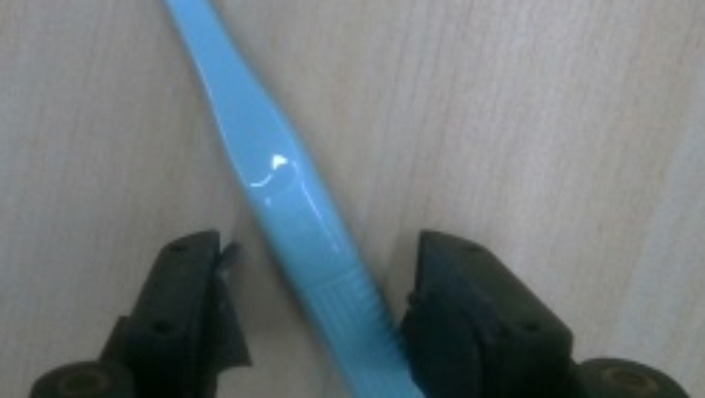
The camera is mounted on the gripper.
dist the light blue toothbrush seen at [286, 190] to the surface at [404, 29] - 3.4 cm
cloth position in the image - Not in frame
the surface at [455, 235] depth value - 11.5 cm
